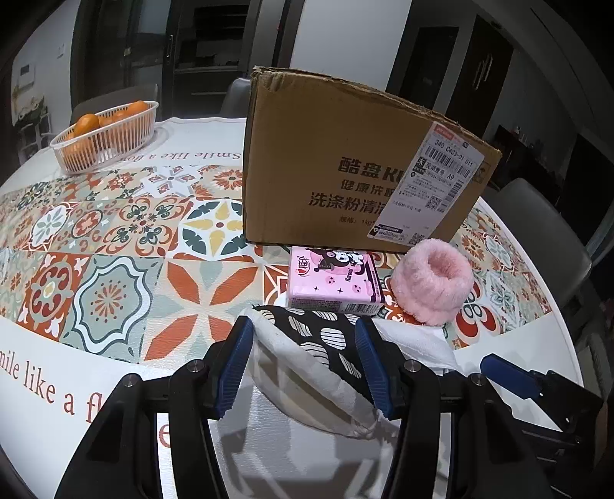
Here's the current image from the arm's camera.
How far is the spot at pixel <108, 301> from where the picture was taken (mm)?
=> 146
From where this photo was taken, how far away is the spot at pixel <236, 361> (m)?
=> 0.088
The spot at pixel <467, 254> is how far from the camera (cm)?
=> 28.7
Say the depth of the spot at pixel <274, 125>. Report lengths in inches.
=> 5.3
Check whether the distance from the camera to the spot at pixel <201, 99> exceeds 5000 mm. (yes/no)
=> no
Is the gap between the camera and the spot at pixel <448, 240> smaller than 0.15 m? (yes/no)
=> no
